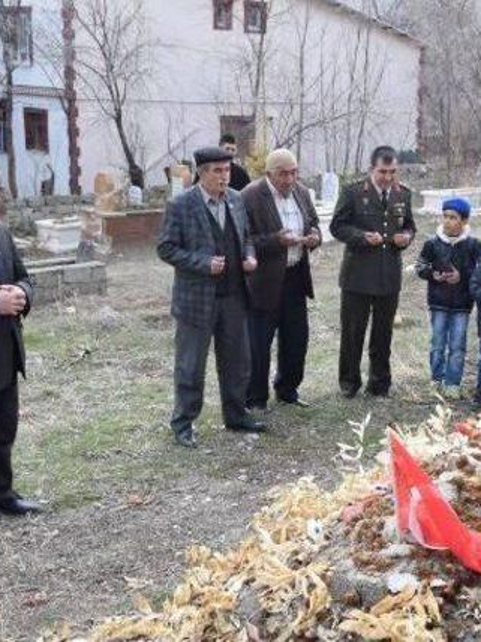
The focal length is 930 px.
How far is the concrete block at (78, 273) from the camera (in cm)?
1239.8
